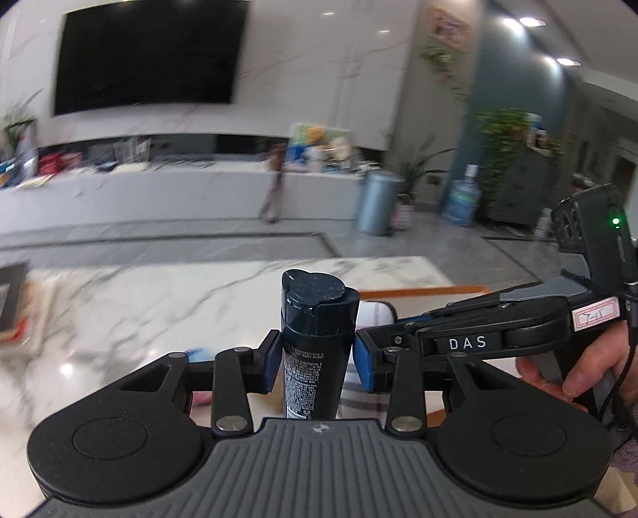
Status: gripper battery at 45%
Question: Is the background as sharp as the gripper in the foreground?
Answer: No, the background is somewhat blurry while the gripper is sharper.

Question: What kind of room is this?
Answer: A living room

Question: Assess if the point at 488,46 is at a larger distance from the camera than the point at 292,352. True or false?
Answer: True

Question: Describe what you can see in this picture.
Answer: A black hand-held gripper holds a dark bottle over a white marble-patterned table, with another gripper device held in a hand at the right and a living room with a wall-mounted TV behind.

Question: Need the camera-distance difference: the point at 441,132 minus the point at 152,382. Reply in plain English.
Answer: It's 213 centimeters farther away.

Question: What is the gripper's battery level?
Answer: The gripper's battery is at 45%.

Question: Is the distance from the camera to the dark bottle located at 317,343 greater than the distance to the point at 461,96? True or false?
Answer: False

Question: the depth at the point at 282,32? Reply in plain English.
Answer: Estimated at 142 centimeters.

